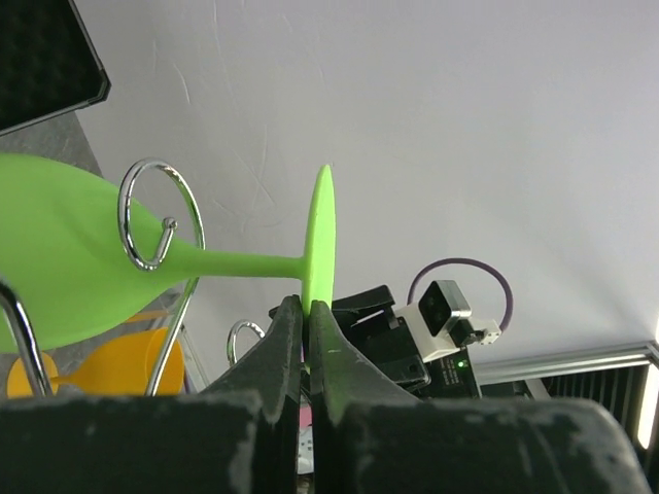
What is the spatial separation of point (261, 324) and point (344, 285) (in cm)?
19.2

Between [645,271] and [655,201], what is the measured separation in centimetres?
13.8

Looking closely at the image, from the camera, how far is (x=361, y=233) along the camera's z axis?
2.609ft

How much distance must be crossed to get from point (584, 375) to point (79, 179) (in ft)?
14.353

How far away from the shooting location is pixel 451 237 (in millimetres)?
797

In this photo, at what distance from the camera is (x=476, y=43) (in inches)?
25.88

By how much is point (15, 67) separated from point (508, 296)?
0.814 m

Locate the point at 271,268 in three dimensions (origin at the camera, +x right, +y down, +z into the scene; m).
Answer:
(-0.020, 0.007, 0.150)

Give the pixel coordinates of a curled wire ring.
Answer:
(160,216)

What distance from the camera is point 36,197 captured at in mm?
132

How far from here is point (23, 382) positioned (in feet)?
1.564

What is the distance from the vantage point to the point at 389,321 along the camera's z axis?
43.2 centimetres

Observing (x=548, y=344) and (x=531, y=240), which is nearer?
(x=531, y=240)

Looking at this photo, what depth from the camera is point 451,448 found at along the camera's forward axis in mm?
31

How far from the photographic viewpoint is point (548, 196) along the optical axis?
76.1 cm

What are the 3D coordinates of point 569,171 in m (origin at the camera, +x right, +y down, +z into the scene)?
(0.396, -0.125, 0.743)

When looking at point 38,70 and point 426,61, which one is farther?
point 426,61

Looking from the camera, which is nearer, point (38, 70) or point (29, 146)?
point (38, 70)
